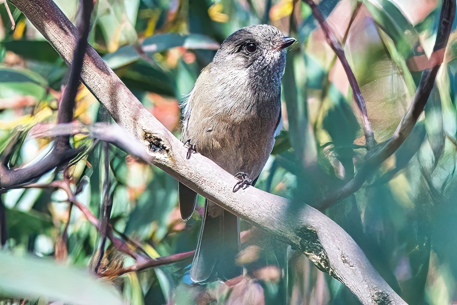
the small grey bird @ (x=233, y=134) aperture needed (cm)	5.9
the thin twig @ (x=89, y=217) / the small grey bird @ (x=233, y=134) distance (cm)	10.7
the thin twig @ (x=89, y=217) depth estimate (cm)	38.2
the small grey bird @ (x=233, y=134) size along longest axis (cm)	16.8
